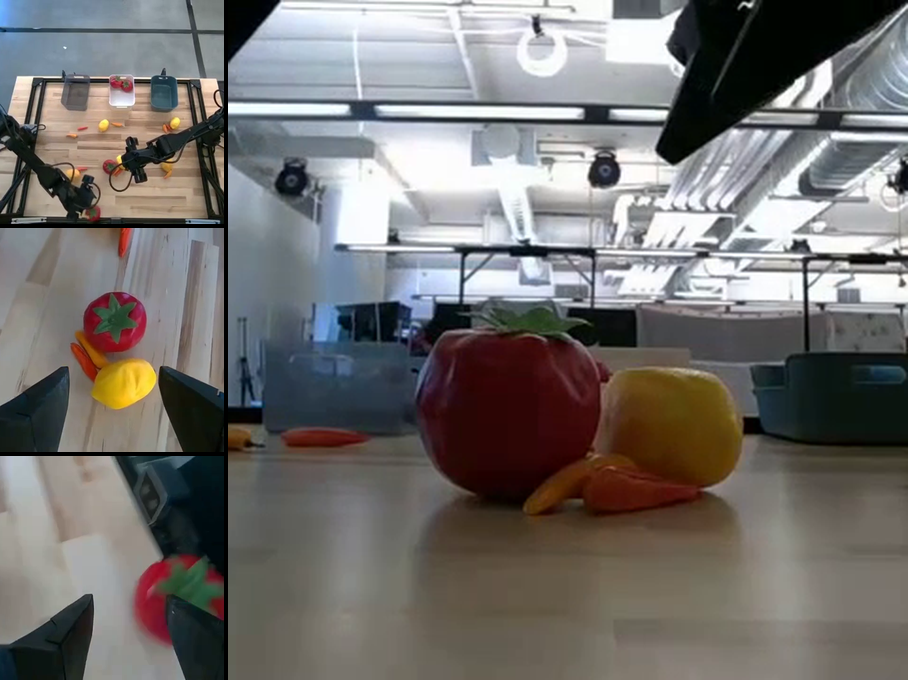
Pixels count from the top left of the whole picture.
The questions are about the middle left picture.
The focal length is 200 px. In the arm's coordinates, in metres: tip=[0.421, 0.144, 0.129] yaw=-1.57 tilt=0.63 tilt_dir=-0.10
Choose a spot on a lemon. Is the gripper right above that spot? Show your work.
Lemon: pixel (123, 382)
Going straight down, the gripper lands at: (103, 384)
Gap right in the picture ≈ 0.019 m
Gap up in the picture ≈ 0.002 m
Picture right, in the arm's axes = (cos(yaw), sin(yaw)) = (cos(-1.57), sin(-1.57)) = (0.001, -1.000)
Picture up, in the arm's axes = (-sin(yaw), cos(yaw)) = (1.000, 0.001)
Move = gap right * picture right + gap up * picture up = 0.019 * (0.001, -1.000) + 0.002 * (1.000, 0.001) = (0.002, -0.019) m
New position = tip + move = (0.421, 0.144) + (0.002, -0.019) = (0.423, 0.125) m
Distance to move = sqrt(0.002^2 + (-0.019)^2) = 0.019 m
Lined up (within 0.02 m)? 0.019 < 0.02, so yes
